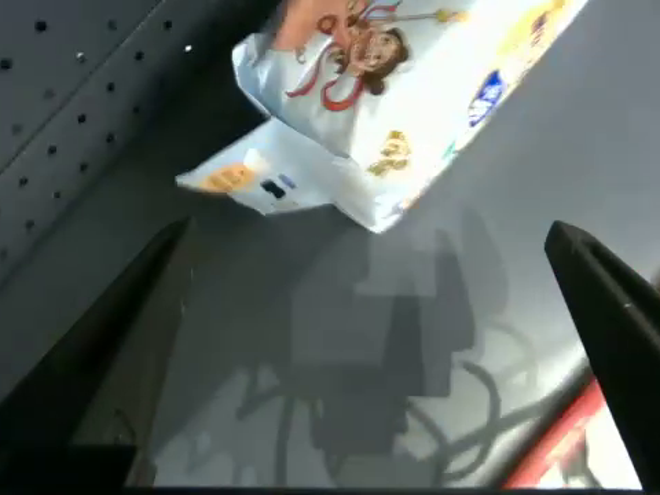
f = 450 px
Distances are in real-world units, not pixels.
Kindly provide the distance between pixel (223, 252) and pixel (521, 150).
My estimate is 0.180 metres.
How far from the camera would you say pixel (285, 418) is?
Close to 0.242 metres.
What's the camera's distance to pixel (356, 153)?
The depth is 0.157 metres.
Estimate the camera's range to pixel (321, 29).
Around 0.168 metres.
